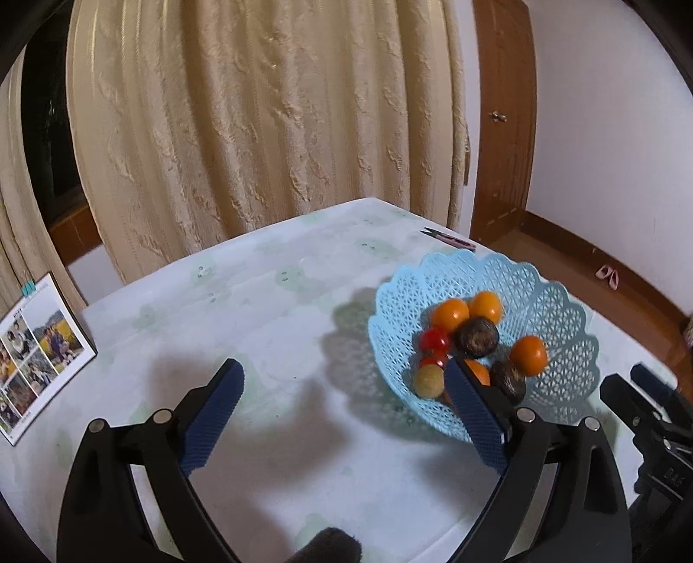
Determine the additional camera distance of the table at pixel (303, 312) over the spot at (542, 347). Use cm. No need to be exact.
12
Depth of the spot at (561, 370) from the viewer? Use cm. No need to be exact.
17
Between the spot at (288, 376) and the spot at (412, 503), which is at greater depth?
spot at (288, 376)
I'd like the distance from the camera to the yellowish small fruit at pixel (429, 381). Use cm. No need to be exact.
17
